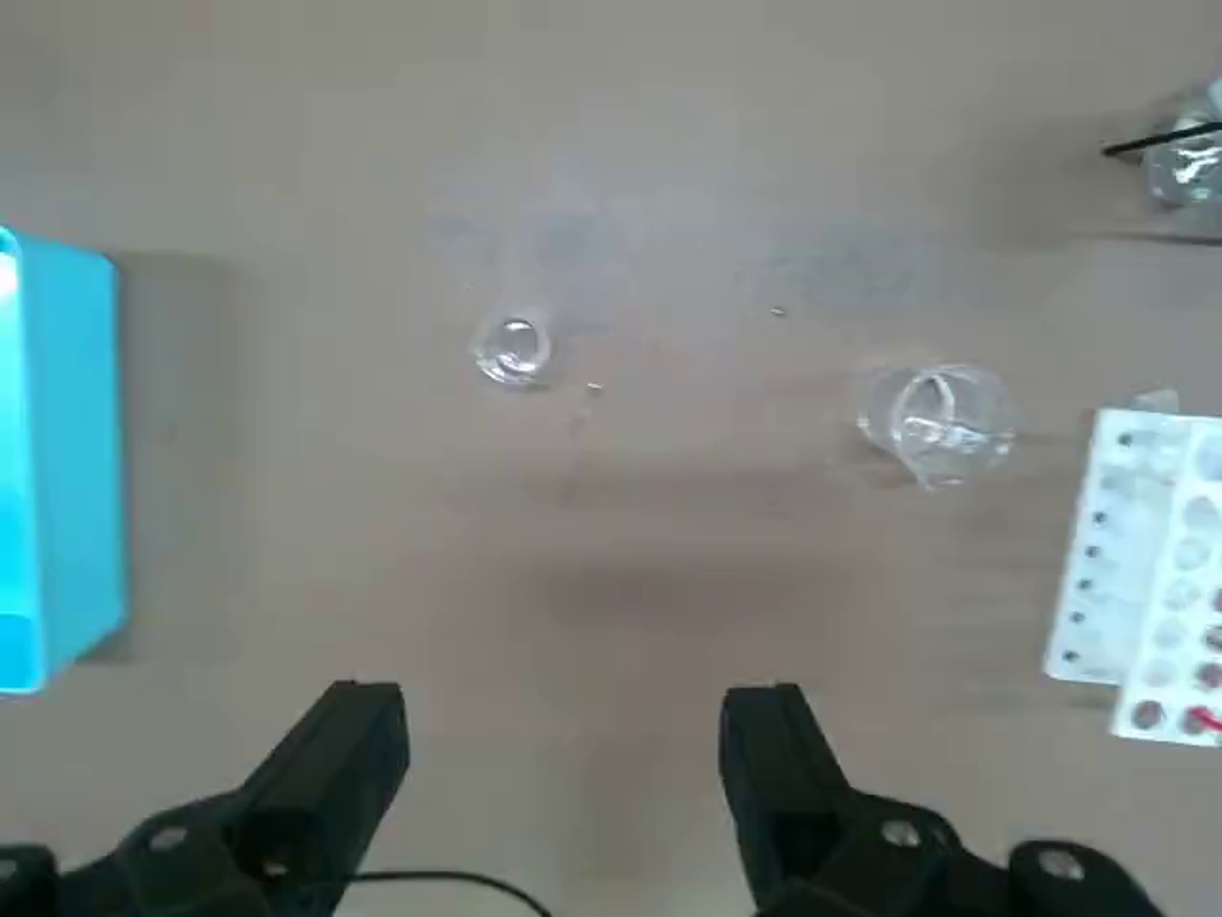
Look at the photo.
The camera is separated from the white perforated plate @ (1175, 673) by forty-nine centimetres.
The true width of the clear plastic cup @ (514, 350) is six centimetres.
